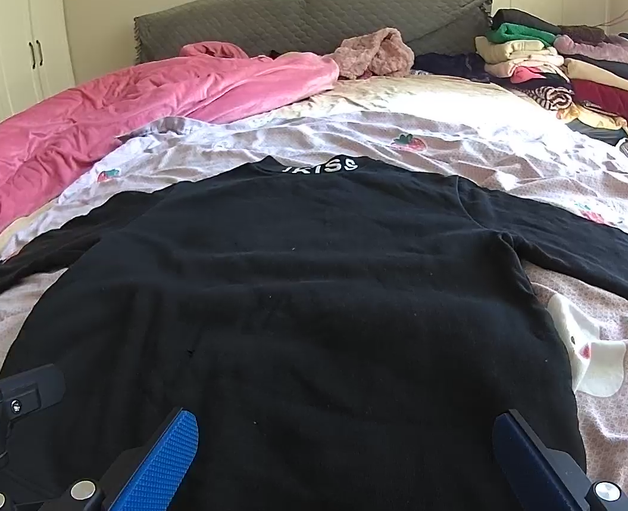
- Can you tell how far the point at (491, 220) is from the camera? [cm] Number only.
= 33.3
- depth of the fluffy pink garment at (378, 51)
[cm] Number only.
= 159.5
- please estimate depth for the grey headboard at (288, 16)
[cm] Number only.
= 183.8
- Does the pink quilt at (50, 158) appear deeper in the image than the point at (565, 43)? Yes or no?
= No.
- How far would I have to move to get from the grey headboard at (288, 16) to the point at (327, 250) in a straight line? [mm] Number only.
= 2096
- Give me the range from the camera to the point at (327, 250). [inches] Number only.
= 12.4
